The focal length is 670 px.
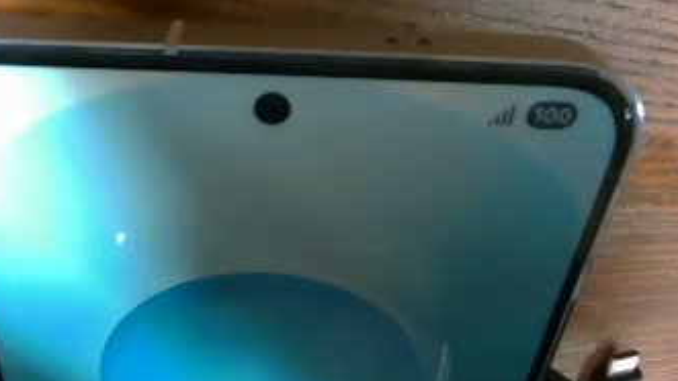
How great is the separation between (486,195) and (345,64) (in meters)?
0.02

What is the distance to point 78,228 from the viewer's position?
0.06 m

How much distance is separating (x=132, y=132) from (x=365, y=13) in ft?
0.14

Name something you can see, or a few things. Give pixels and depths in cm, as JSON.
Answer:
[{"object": "phone", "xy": [433, 275], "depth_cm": 7.2}]

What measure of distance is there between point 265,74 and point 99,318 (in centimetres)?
3.4

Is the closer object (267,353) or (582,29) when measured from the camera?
(267,353)

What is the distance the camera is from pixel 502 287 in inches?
2.90

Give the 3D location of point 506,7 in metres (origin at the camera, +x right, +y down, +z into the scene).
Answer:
(0.025, -0.028, 0.102)

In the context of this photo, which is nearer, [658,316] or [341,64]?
[341,64]

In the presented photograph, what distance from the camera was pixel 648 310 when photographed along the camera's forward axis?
0.581 ft

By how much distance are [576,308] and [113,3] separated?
12.8cm

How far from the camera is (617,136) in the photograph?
0.210ft

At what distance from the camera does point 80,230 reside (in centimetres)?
6.4

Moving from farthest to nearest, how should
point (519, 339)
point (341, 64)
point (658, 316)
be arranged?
point (658, 316), point (519, 339), point (341, 64)

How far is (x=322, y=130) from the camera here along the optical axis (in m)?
0.06

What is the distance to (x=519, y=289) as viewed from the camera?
7.4 cm

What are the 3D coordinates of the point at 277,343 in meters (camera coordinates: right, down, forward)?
(-0.007, 0.017, 0.075)

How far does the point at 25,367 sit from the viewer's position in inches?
2.92
